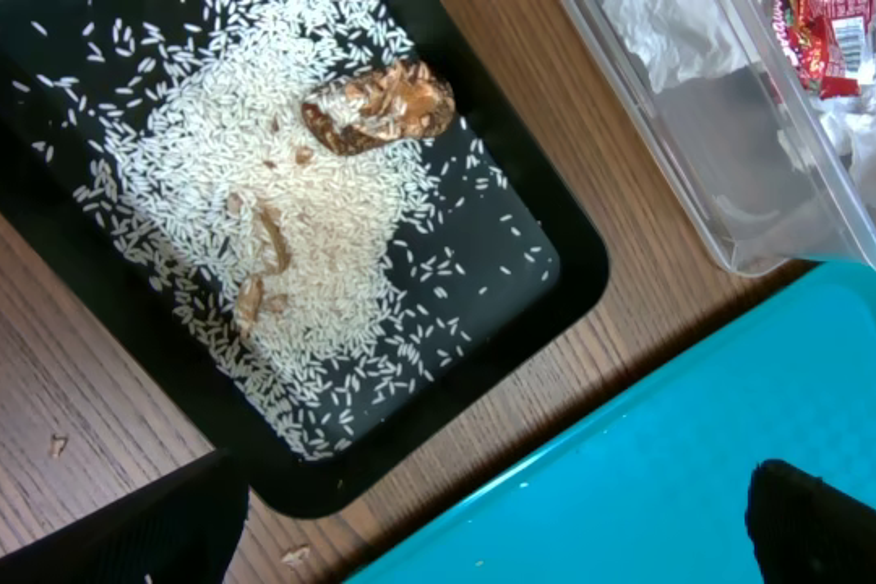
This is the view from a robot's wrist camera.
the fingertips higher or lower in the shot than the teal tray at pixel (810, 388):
Lower
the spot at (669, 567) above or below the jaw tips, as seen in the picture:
Below
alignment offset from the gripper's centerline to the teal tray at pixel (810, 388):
Right 0.189 meters, down 0.119 meters
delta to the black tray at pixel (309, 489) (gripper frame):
Left 0.087 meters, down 0.114 meters, forward 0.106 meters
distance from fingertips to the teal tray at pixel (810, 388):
0.293 meters
